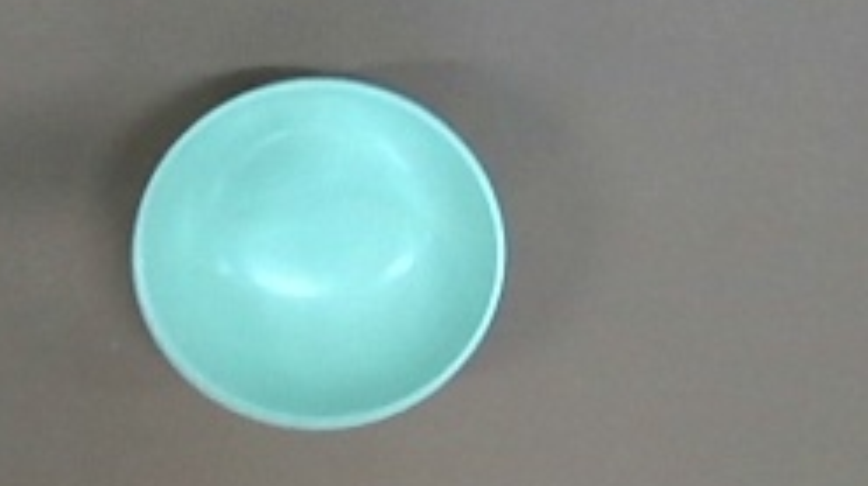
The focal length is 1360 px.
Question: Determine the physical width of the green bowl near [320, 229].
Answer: That'd be about 5.4 in.

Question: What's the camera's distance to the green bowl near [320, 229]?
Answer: It's roughly 20.7 in from the lens.

